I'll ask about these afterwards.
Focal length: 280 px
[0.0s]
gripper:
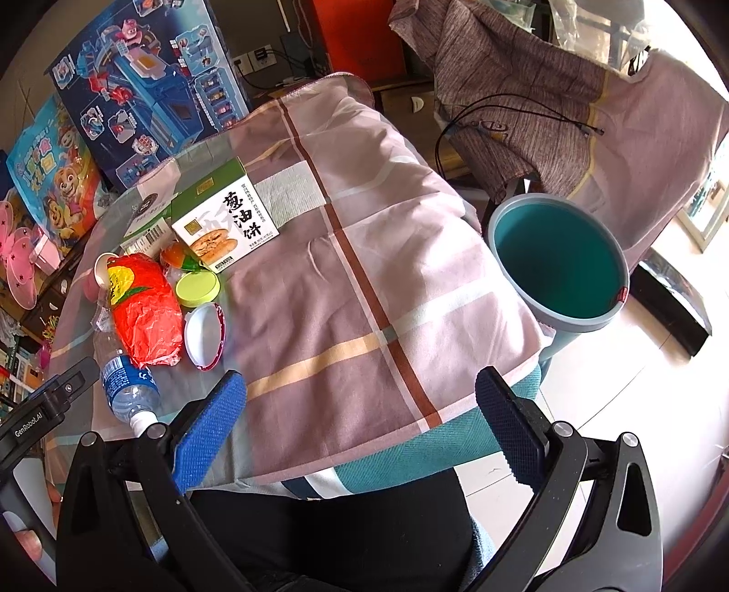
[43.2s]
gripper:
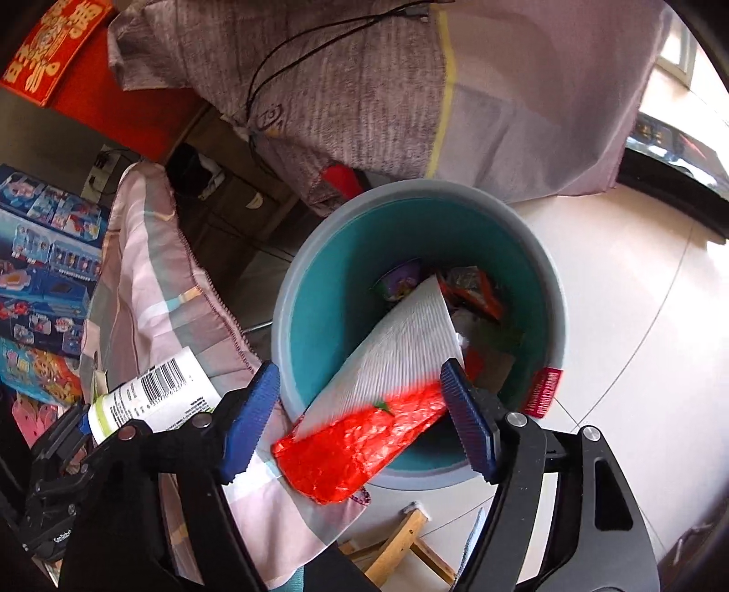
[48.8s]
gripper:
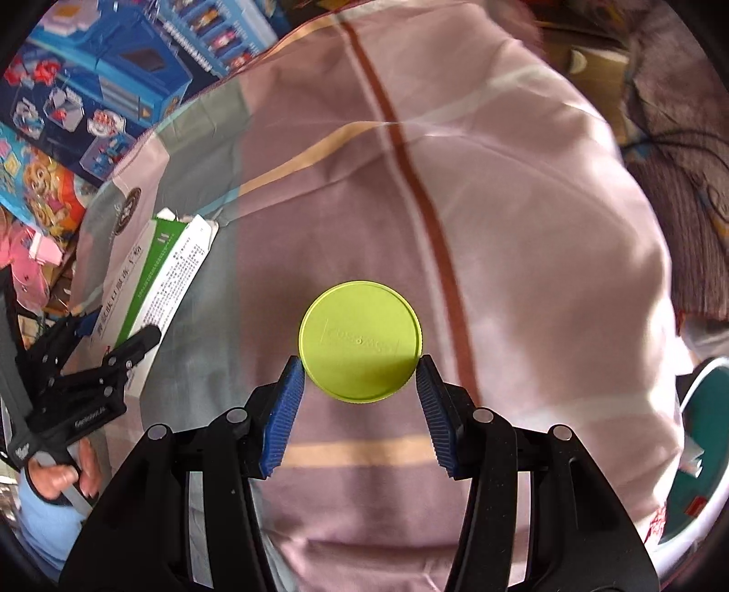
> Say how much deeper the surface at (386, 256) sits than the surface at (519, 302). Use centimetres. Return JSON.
{"result_cm": 3.3}
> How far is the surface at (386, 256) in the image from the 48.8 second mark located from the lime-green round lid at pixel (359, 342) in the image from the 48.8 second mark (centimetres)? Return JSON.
{"result_cm": 6.3}
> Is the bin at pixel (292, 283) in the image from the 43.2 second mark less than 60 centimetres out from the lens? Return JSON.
{"result": true}
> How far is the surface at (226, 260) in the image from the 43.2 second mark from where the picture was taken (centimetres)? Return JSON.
{"result_cm": 70.2}
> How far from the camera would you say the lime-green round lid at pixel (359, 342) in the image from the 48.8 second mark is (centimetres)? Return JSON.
{"result_cm": 12.0}
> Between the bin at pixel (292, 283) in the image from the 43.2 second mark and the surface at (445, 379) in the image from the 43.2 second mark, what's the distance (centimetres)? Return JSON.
{"result_cm": 17.7}
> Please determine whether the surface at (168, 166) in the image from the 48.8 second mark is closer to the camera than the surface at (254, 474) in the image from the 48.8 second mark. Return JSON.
{"result": false}
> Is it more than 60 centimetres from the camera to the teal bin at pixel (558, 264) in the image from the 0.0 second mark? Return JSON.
{"result": false}
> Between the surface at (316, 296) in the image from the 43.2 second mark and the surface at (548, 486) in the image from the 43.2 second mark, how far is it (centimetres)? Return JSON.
{"result_cm": 61.0}
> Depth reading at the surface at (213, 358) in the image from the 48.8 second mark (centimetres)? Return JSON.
{"result_cm": 18.9}
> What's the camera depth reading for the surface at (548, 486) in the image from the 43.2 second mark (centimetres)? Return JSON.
{"result_cm": 38.5}
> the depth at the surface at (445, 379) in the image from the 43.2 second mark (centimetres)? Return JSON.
{"result_cm": 10.9}
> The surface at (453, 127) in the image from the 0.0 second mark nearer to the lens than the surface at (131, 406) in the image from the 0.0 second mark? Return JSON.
{"result": false}
